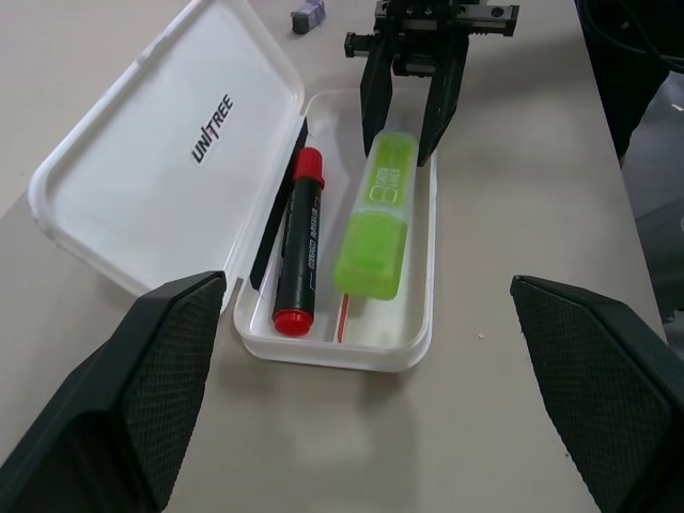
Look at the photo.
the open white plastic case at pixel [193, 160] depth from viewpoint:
20.6 cm
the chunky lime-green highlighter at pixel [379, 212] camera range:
19.2 cm
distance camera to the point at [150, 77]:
18.5 cm
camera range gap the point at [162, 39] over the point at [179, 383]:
11.0 cm
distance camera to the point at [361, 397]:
18.4 cm
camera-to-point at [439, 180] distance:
24.9 cm
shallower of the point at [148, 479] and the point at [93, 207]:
the point at [148, 479]
